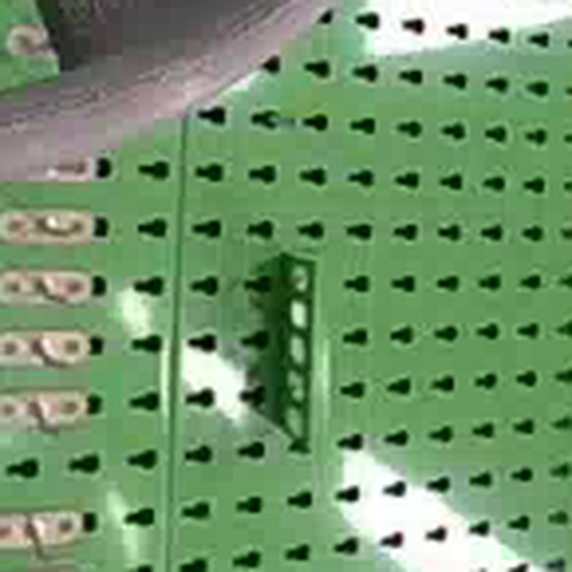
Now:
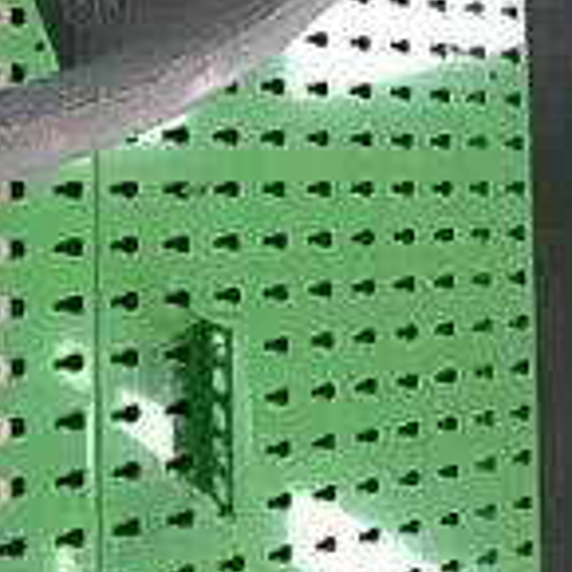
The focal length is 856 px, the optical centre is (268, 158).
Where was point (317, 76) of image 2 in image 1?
[413, 14]
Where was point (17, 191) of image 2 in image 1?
hidden
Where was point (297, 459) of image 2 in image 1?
[371, 401]
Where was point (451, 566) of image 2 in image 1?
[521, 522]
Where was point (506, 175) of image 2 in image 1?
out of view
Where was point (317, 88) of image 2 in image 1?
[413, 25]
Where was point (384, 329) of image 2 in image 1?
[467, 277]
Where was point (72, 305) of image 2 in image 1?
[155, 229]
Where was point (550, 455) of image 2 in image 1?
out of view
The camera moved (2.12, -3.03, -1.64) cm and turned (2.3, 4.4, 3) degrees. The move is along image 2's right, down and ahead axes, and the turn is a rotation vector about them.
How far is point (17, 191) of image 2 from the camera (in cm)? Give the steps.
Same point in image 1: hidden, so can't triangulate
Estimated depth: about 72.0 cm
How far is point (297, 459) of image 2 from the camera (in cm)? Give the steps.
Same point in image 1: (371, 401)
Lens distortion: small
Without the rotation = (371, 401) rotated by (-2.3, -4.4, -3) degrees = (319, 433)
Shift in y = 433 - 459 = -26 px
Pixels from centre = 433 - 158 = 275 px
Depth = (focal length * move down - pixels from centre * move ahead) / shift = (856 * (-3.03) - 275 * (-1.64)) / (-26) = (-2593.68 - (-451)) / (-26) = -2142.68 / (-26) = 82.4 cm
